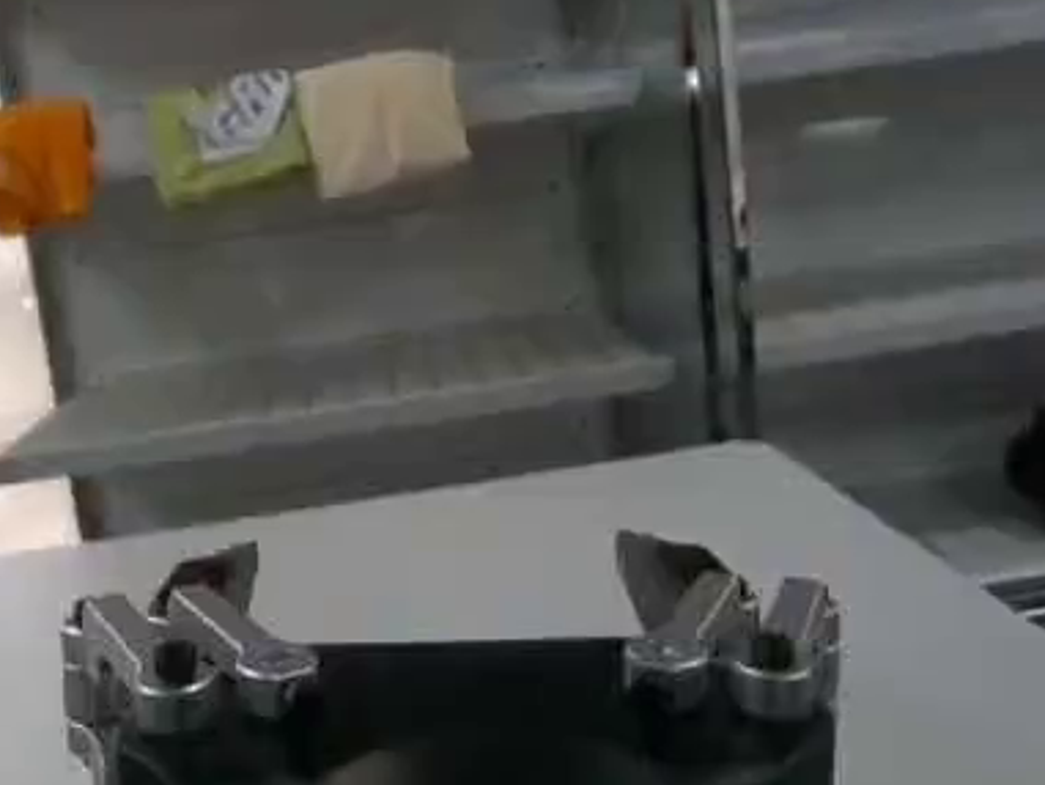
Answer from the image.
how wide the fabric at (x=377, y=100) is? Answer in cm. Answer: 18.7 cm
